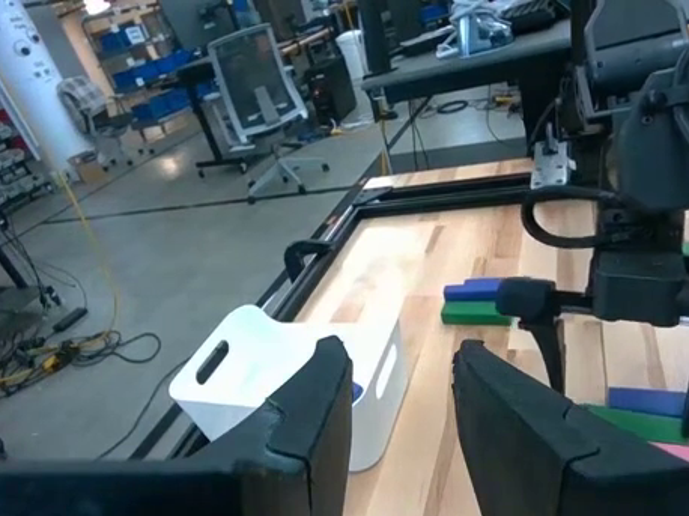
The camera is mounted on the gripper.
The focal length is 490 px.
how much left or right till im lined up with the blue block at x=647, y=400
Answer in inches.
right: 8.4 inches

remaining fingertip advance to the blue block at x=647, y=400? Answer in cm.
22.3 centimetres

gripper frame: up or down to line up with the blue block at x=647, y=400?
down

